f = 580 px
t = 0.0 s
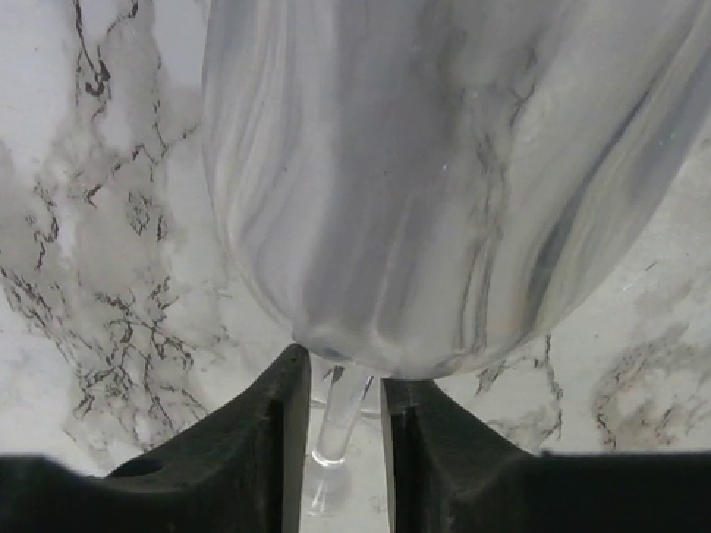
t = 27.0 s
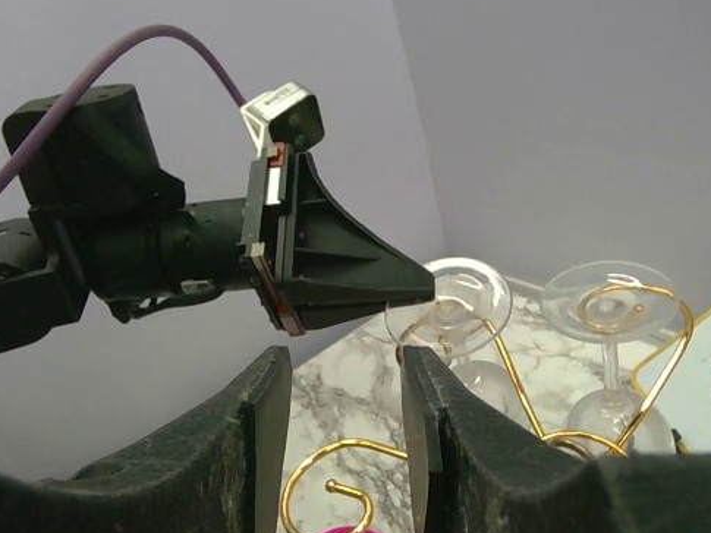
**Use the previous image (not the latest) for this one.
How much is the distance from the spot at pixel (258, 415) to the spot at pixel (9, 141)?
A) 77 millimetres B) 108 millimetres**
B) 108 millimetres

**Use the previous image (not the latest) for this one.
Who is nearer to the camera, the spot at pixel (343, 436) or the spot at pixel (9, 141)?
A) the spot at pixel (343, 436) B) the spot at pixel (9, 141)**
B) the spot at pixel (9, 141)

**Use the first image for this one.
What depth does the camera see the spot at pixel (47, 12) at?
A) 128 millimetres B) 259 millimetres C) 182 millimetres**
A) 128 millimetres

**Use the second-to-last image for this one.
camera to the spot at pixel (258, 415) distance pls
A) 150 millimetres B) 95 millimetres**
B) 95 millimetres

